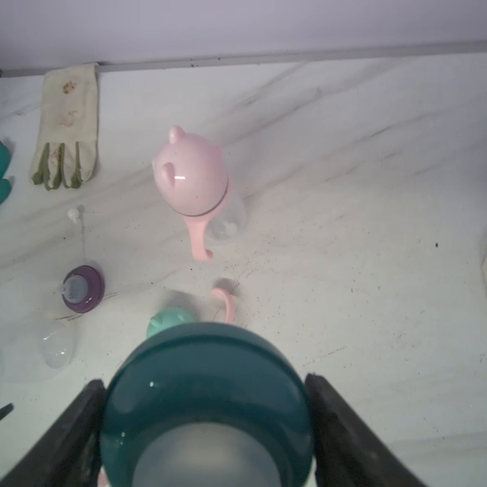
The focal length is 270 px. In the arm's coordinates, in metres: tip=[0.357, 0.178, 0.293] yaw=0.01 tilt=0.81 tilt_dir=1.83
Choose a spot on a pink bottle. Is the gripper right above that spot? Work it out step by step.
Pink bottle: pixel (193, 183)
Going straight down, the gripper lands at: (205, 393)
Error right in the image: about -0.038 m
Error up in the image: about 0.135 m
Image right, in the arm's axes = (cos(yaw), sin(yaw)) = (cos(0.01), sin(0.01)) = (1.000, 0.010)
Image up, in the arm's axes = (-sin(yaw), cos(yaw)) = (-0.010, 1.000)
Move = error right * image right + error up * image up = -0.038 * (1.000, 0.010) + 0.135 * (-0.010, 1.000) = (-0.039, 0.135) m
Goal = tip + move = (0.357, 0.178) + (-0.039, 0.135) = (0.318, 0.313) m
Distance to move = sqrt((-0.039)^2 + 0.135^2) = 0.141 m
Lined up (within 0.02 m)? 0.141 >= 0.02, so no
